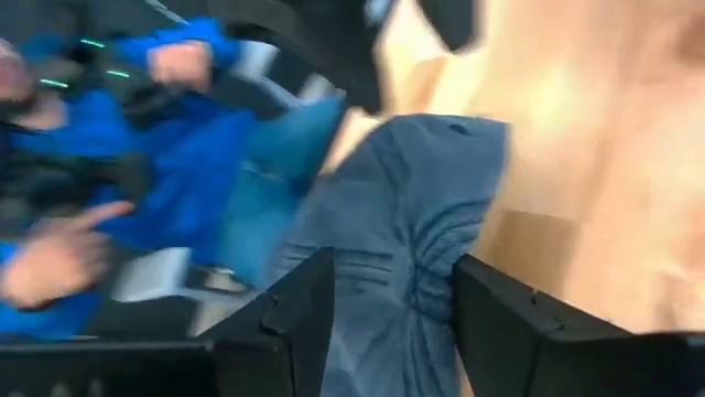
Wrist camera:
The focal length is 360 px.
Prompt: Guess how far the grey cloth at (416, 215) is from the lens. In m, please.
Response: Approximately 0.117 metres.

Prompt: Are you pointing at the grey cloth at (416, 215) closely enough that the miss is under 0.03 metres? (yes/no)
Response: Yes.

